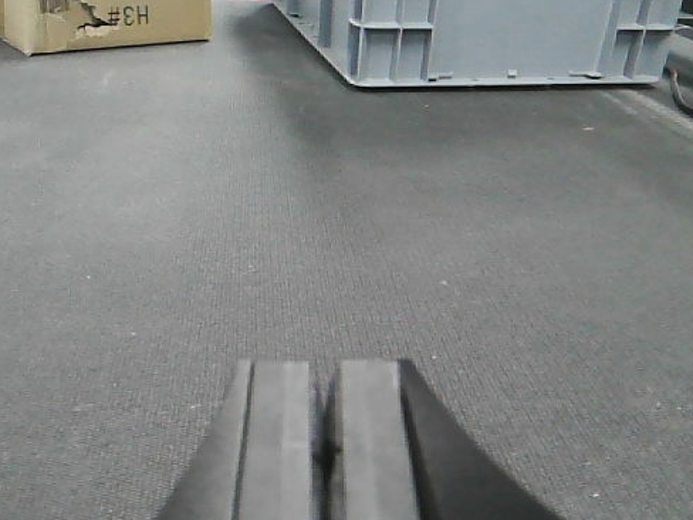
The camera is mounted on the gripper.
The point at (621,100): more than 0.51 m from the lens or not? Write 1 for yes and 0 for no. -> 1
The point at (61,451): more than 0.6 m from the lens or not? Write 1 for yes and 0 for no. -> 0
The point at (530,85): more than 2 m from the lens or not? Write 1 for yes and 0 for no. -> 0
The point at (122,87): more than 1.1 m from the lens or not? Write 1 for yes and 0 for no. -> 0
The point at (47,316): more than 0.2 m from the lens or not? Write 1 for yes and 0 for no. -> 1
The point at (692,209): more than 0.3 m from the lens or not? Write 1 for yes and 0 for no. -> 1
